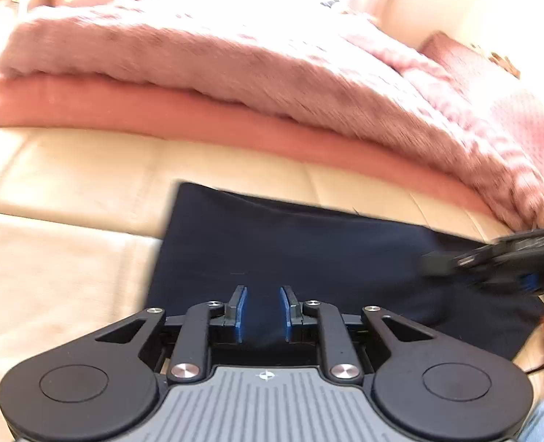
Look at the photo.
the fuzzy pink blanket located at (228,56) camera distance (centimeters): 33.9
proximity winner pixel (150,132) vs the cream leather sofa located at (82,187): cream leather sofa located at (82,187)
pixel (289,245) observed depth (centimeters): 26.2
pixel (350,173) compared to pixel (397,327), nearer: pixel (397,327)
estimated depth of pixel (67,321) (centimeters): 15.7
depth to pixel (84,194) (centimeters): 23.3
